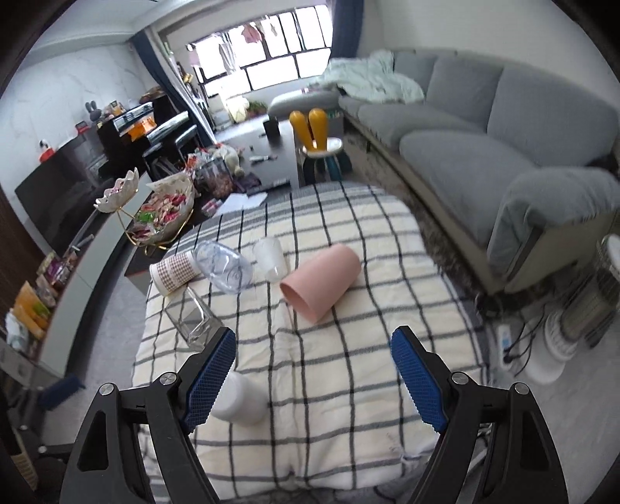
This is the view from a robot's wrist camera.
Operator: Hey, which is nearer the camera, pixel <400, 81> or pixel <351, 401>? Use a full sentence.
Robot: Between pixel <400, 81> and pixel <351, 401>, the one that comes first in depth is pixel <351, 401>.
Operator: closer one? pixel <110, 272> / pixel <138, 133>
Use a full sentence.
Robot: From the camera's viewpoint, the closer of pixel <110, 272> and pixel <138, 133> is pixel <110, 272>.
Operator: Can you tell me which is farther away, pixel <143, 318> or pixel <212, 391>? Use a full sentence.
Robot: Of pixel <143, 318> and pixel <212, 391>, the more remote from the camera is pixel <143, 318>.
Operator: Pixel <285, 453>: less than 500 mm from camera?
Robot: Yes
